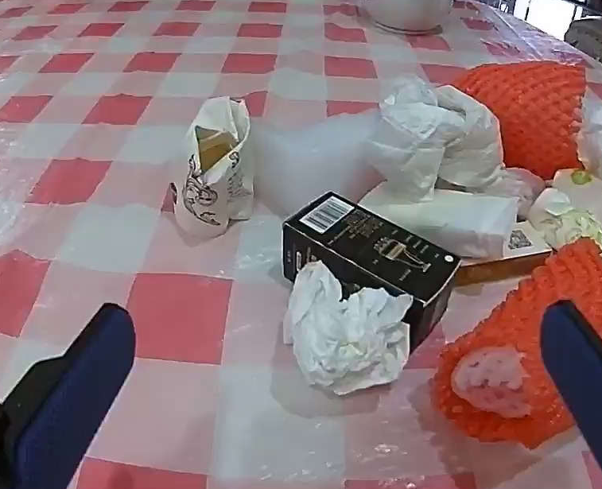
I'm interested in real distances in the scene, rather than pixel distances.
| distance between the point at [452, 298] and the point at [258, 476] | 144 millimetres |
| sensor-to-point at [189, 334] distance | 243 millimetres |
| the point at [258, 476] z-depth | 190 millimetres |
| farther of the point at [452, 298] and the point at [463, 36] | the point at [463, 36] |
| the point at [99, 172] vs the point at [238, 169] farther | the point at [99, 172] |
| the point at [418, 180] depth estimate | 263 millimetres |
